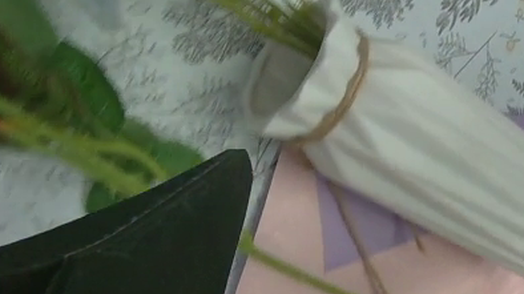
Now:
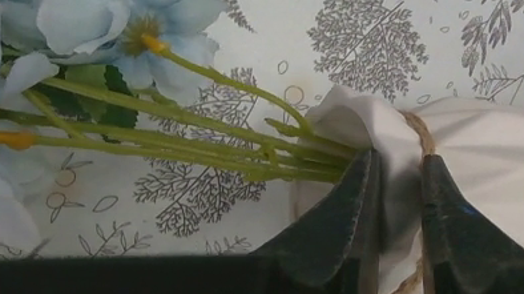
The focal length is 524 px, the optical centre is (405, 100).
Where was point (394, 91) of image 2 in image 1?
[382, 20]
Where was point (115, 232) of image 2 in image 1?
[138, 33]
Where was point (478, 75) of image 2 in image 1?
[444, 36]
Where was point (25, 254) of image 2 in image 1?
[66, 19]
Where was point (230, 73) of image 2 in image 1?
out of view
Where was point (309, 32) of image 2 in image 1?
out of view
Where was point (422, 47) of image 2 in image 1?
out of view
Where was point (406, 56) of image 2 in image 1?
out of view
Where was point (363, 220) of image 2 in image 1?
on the gripper
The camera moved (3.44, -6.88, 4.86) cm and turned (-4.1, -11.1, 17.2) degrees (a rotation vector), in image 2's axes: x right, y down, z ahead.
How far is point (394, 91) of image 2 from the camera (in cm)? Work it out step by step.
Same point in image 1: (382, 20)
Lens distortion: small
Corrected for the turn = (382, 20) rotated by (4.1, 11.1, -17.2) degrees = (454, -24)
Parallax in y = -24 - 91 = -115 px
Pixels from centre = -24 - 100 = -124 px
Depth = (focal length * move down - pixels from centre * move ahead) / parallax = (524 * (-6.88) - (-124) * 4.86) / (-115) = (-3605.12 - (-602.64)) / (-115) = -3002.48 / (-115) = 26.1 cm
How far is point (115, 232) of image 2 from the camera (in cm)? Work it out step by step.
Same point in image 1: (138, 33)
Lens distortion: small
Corrected for the turn = (138, 33) rotated by (4.1, 11.1, -17.2) degrees = (241, 64)
Parallax in y = 64 - 232 = -168 px
Pixels from centre = 64 - 100 = -36 px
Depth = (focal length * move down - pixels from centre * move ahead) / parallax = (524 * (-6.88) - (-36) * 4.86) / (-168) = (-3605.12 - (-174.96)) / (-168) = -3430.16 / (-168) = 20.4 cm
